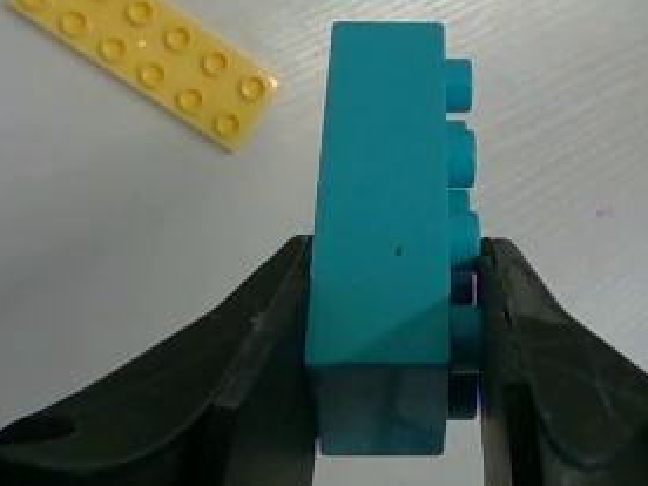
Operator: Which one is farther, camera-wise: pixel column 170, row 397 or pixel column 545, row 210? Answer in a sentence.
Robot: It's pixel column 545, row 210.
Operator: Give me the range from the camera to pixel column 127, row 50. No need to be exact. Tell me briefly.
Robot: Roughly 0.33 m from the viewpoint.
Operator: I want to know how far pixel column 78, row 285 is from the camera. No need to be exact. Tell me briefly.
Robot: 0.35 m, roughly.
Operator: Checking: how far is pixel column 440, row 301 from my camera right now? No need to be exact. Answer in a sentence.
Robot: I'd estimate 0.12 m.
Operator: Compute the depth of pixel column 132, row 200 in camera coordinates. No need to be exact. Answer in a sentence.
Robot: The depth is 0.35 m.
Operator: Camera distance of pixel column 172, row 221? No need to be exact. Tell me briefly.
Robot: Depth: 0.35 m.
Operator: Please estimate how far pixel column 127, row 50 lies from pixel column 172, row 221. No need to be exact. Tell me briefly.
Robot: Somewhere around 0.06 m.
